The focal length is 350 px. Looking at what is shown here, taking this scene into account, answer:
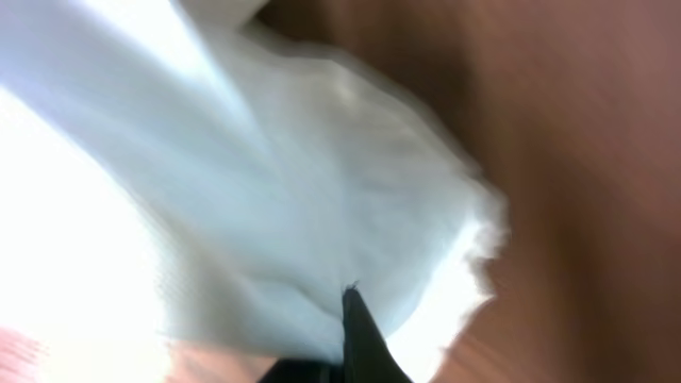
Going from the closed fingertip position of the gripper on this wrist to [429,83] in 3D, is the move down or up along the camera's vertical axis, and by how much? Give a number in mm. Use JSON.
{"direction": "up", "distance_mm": 107}

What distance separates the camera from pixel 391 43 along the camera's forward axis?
22.7 centimetres

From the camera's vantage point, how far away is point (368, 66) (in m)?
0.223

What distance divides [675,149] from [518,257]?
17.2 cm

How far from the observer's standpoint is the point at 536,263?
10.08 inches

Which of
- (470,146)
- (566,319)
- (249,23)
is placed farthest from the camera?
(566,319)

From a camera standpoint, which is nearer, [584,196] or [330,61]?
[330,61]

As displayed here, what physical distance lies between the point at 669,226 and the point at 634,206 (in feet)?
0.133

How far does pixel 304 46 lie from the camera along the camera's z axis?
0.702ft

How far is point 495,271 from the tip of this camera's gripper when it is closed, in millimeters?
193

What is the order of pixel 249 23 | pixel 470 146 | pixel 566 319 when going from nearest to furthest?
pixel 249 23 → pixel 470 146 → pixel 566 319

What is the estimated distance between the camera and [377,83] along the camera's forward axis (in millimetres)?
225

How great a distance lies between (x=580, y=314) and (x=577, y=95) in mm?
170

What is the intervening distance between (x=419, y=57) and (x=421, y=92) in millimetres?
23

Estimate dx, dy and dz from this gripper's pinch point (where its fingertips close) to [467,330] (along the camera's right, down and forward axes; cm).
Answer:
(9.3, 6.5, 15.0)

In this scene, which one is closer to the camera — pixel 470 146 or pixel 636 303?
pixel 470 146

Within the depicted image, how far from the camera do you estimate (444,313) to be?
0.238 m

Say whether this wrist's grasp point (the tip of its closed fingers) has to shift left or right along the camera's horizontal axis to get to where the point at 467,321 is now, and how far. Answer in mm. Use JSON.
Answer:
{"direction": "right", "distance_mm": 93}

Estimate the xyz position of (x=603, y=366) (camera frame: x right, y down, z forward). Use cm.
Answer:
(21.2, 14.1, 27.2)

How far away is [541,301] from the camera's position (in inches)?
10.15

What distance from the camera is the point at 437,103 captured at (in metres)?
0.235

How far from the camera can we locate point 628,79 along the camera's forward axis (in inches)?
10.71

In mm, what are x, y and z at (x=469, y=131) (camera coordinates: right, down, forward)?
(93, -41, 241)

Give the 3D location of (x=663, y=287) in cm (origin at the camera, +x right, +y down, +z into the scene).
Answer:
(27.1, 8.1, 28.5)

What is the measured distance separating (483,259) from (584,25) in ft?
0.643

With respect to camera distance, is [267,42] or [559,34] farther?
[559,34]

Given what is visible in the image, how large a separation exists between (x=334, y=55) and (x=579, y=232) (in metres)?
0.227
